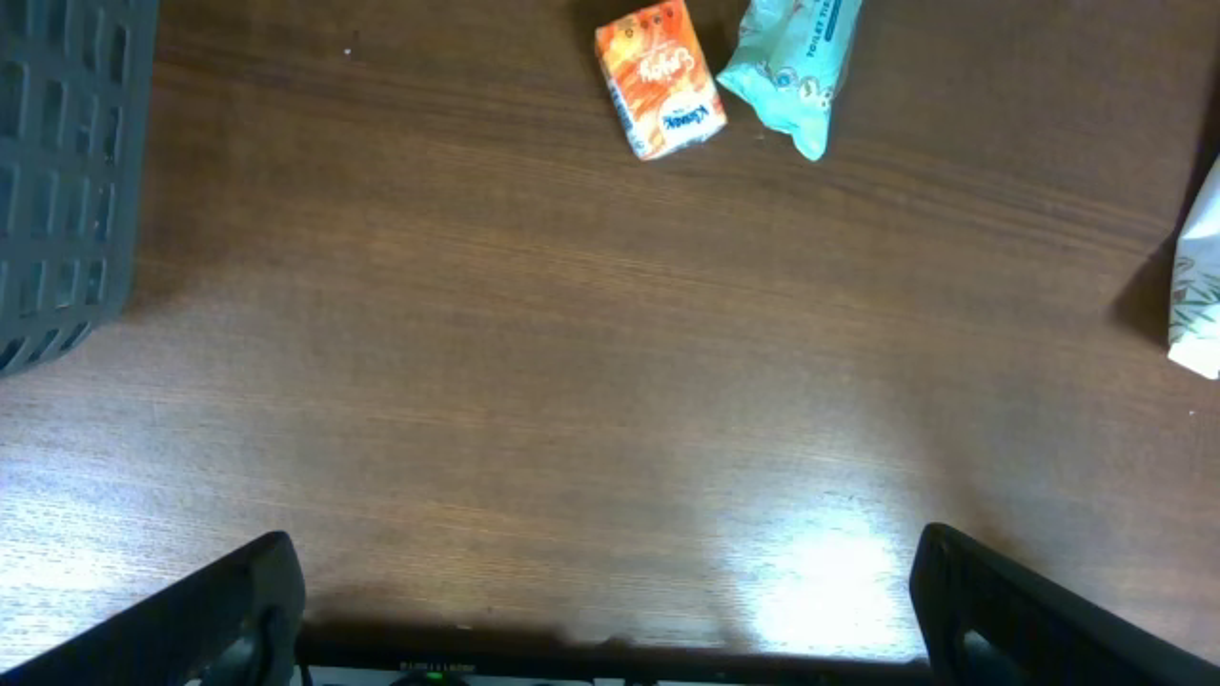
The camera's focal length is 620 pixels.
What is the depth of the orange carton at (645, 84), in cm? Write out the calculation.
Actual size ≈ 5.5 cm
Edges: (612, 97), (705, 62)
Size in pixels = √((705 - 612)² + (97 - 62)²) = 99 px
Distance = focal length · actual size / size in pixels = 620 · 5.5 / 99 = 34.4 cm
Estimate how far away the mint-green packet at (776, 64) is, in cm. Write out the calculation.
Actual size ≈ 6.1 cm
Edges: (735, 53), (840, 81)
Size in pixels = √((840 - 735)² + (81 - 53)²) = 109 px
Distance = focal length · actual size / size in pixels = 620 · 6.1 / 109 = 34.7 cm
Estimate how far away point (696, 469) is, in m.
0.406
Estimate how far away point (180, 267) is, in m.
0.344
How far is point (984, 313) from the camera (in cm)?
42.4
